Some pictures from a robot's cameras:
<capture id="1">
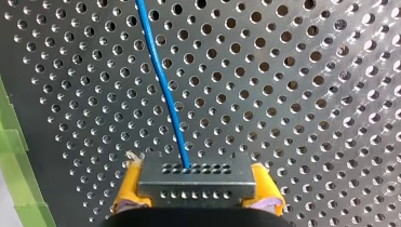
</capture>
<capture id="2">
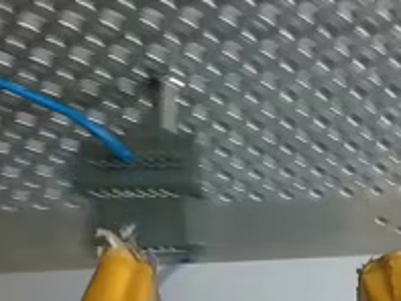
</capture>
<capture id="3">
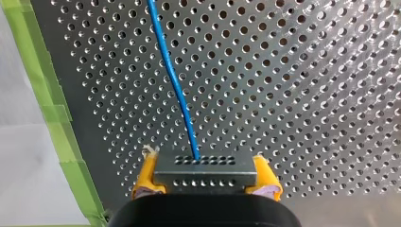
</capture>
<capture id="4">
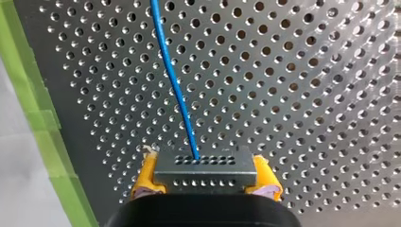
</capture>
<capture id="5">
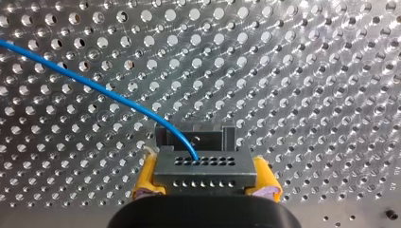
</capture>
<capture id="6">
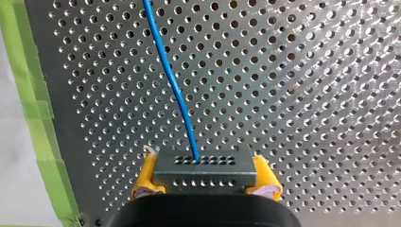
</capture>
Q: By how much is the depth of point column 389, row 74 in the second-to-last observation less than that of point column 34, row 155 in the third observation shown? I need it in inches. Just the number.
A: 7.3
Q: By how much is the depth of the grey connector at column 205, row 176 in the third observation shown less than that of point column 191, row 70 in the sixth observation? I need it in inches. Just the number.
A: 9.0
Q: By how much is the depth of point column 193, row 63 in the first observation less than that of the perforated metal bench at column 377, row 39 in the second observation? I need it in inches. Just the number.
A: 1.8
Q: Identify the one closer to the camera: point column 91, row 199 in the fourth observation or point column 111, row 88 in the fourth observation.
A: point column 111, row 88 in the fourth observation
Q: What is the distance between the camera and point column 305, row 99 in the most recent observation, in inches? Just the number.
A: 13.1
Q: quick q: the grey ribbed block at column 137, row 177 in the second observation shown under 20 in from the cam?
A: Yep.
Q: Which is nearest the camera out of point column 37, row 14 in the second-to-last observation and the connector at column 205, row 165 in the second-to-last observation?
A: connector at column 205, row 165 in the second-to-last observation
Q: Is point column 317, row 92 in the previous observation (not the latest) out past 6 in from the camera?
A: Yep.
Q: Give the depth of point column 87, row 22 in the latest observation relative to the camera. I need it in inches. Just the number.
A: 13.1
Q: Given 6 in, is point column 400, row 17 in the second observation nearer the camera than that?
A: Nope.
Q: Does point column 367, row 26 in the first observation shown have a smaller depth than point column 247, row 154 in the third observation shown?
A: Nope.
